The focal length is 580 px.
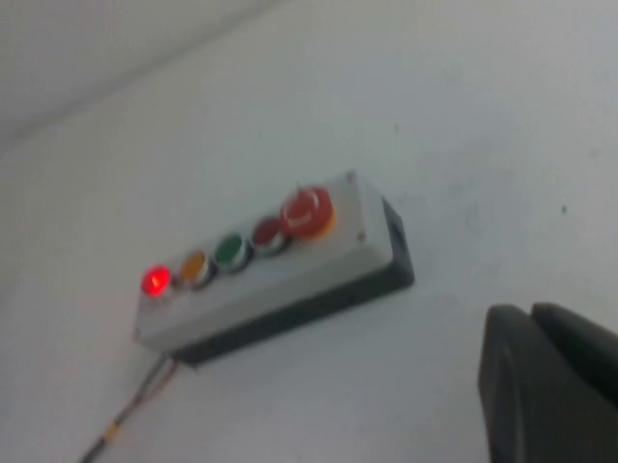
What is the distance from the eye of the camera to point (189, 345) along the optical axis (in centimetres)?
44.3

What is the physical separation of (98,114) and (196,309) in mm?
598

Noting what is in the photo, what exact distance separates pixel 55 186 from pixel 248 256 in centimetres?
55.7

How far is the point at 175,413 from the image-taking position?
45.4cm

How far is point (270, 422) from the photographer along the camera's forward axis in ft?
1.301

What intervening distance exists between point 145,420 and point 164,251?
180 mm

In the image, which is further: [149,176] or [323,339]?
[149,176]

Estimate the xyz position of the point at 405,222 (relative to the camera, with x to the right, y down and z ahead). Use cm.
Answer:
(7.5, -1.1, 41.9)

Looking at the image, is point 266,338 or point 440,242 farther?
point 266,338

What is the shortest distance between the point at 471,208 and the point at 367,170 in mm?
108

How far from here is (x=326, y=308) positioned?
1.332 feet

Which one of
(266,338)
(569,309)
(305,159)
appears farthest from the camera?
(305,159)

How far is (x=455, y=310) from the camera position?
0.357 m

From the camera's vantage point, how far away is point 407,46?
52.9 centimetres

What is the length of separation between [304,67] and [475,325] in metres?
0.370

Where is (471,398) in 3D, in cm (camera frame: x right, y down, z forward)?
(9.4, 8.9, 32.3)

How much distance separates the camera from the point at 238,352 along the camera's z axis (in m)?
0.450

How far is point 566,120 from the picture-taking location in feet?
1.258

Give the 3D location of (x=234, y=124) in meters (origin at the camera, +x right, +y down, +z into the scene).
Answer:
(-0.074, -0.125, 0.641)

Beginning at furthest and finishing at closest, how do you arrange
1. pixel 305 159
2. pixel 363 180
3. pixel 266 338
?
pixel 305 159 → pixel 266 338 → pixel 363 180

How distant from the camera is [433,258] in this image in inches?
15.25

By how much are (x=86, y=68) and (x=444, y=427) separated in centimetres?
76.2

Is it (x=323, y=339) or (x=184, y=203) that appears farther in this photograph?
(x=184, y=203)
